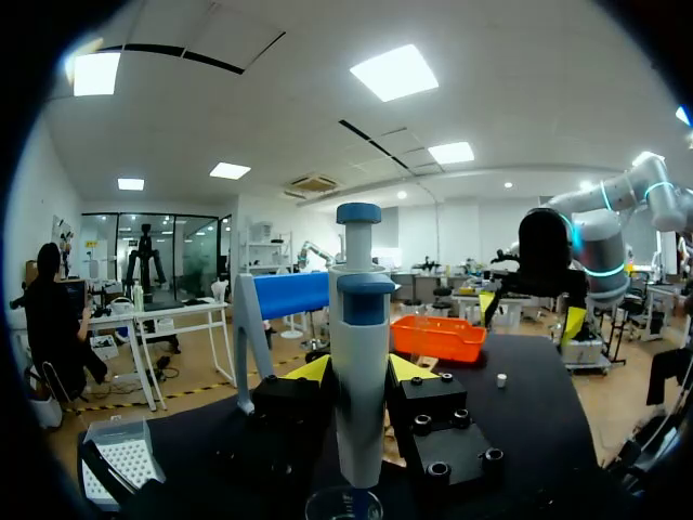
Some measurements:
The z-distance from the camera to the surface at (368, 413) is 0.1 m.
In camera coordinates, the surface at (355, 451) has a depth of 0.1 m.
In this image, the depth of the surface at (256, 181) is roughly 3.8 m.
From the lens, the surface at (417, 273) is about 4.7 m away.
